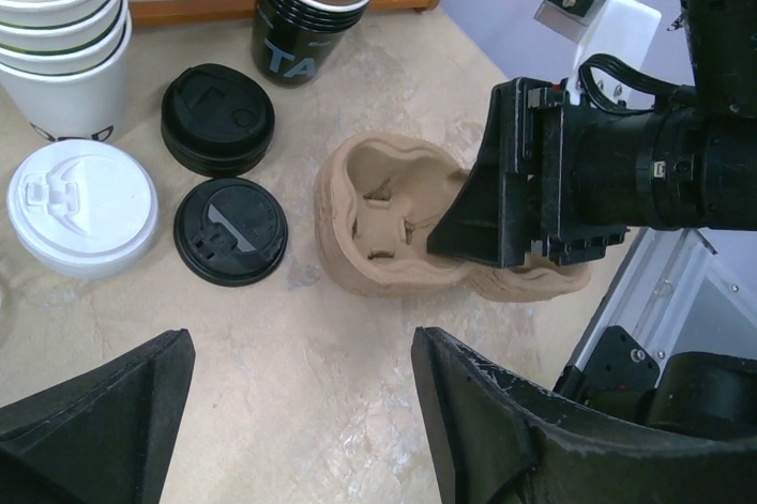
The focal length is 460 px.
If the box drawn around the black-lidded cup at 300,27 is expanded until it covers the white lid at 82,193 too, which vertical edge of the box stays where it was, the right or left one? right
Asked which side of the white lid at 82,193 the black-lidded cup at 300,27 is on, which answer would be the truth, left or right? right
Cutting away the image from the top down, is the white lid at 82,193 gone before the black-lidded cup at 300,27? no
To drag the black lid at 231,219 toward the centre of the photo, which way should it be pulled, left or right? right
